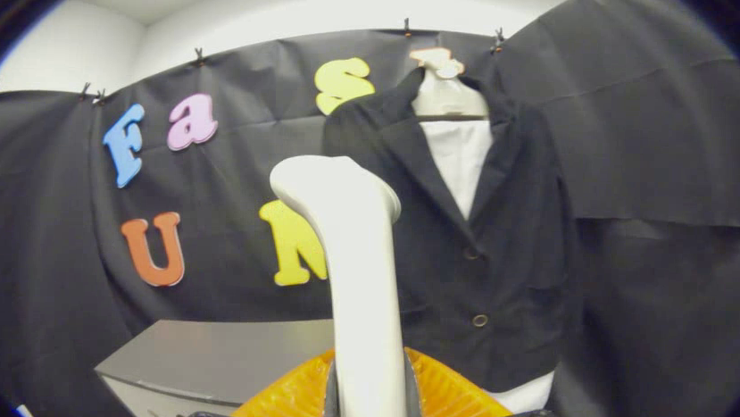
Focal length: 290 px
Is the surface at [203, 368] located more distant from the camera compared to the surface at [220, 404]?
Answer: yes
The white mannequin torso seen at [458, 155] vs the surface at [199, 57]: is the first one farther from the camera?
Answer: no
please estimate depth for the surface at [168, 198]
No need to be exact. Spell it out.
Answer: eighty-four centimetres
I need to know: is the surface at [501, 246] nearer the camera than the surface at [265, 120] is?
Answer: yes
